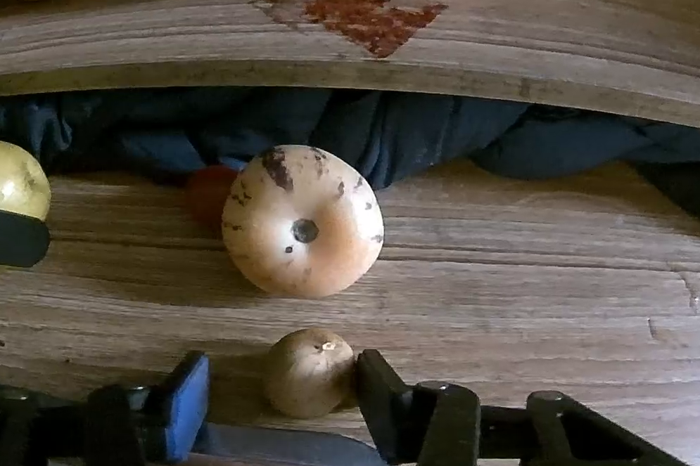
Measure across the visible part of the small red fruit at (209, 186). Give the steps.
True size ≈ 2.3 cm
Edges: (198, 223), (216, 165)
Apparent size = √((216 − 198)² + (223 − 165)²) = 61 px
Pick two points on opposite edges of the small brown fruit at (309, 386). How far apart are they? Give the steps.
True size ≈ 2.7 cm
Edges: (309, 327), (309, 419)
Apparent size = 419 − 327 = 92 px
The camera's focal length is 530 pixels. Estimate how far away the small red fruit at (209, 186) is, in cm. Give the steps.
Distance = focal length × true size / apparent size = 530 × 2.3 / 61 = 20.0 cm
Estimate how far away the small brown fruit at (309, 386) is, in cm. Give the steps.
Distance = focal length × true size / apparent size = 530 × 2.7 / 92 = 15.6 cm
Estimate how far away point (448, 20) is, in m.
0.162
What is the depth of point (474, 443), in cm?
7.2
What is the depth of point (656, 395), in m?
0.150
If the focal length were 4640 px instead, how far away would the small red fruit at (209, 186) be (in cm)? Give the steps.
Distance = focal length × true size / apparent size = 4640 × 2.3 / 61 = 175.0 cm
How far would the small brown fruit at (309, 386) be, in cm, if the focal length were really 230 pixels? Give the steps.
Distance = focal length × true size / apparent size = 230 × 2.7 / 92 = 6.8 cm
